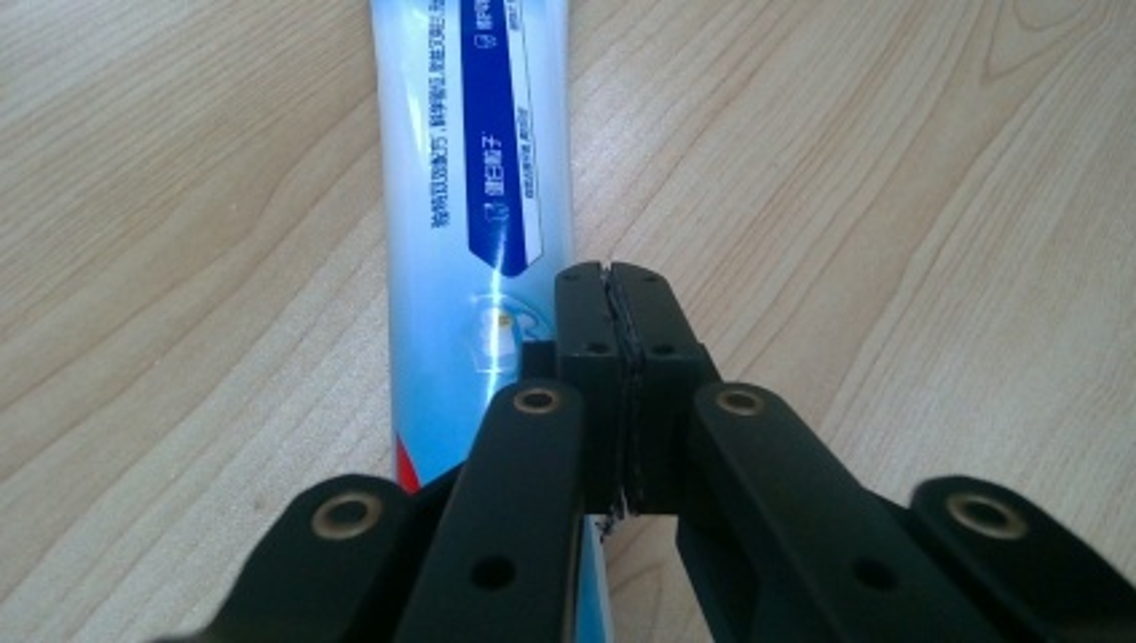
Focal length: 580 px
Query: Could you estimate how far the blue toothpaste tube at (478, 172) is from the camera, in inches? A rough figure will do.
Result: 5 in.
